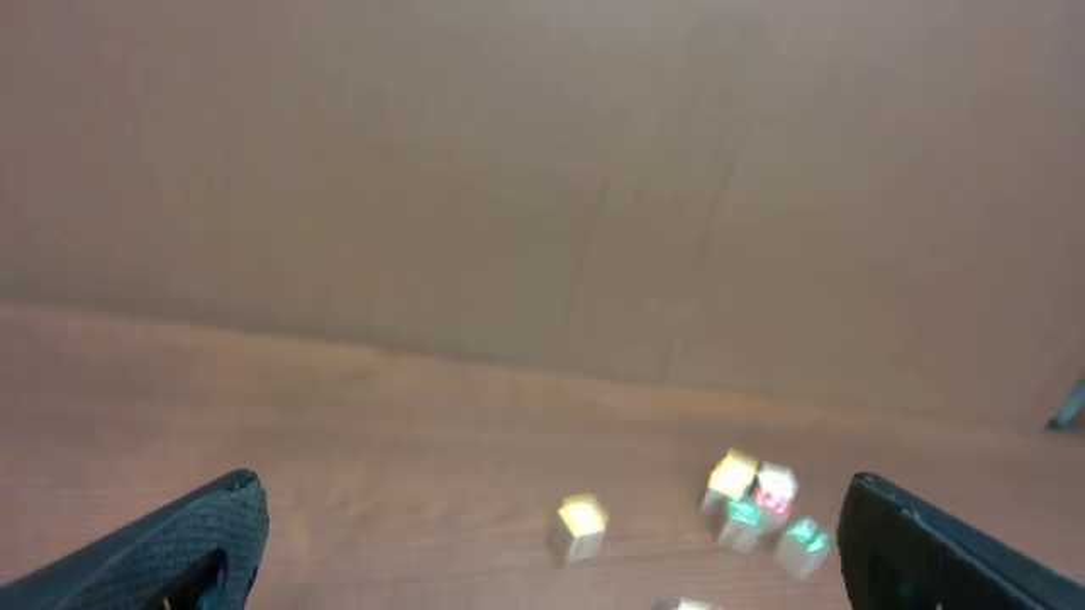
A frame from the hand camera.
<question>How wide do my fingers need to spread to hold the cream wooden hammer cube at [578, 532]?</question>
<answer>Best guess: 4.0 cm.</answer>
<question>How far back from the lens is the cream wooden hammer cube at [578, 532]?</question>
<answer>Roughly 42.4 cm from the viewpoint.</answer>
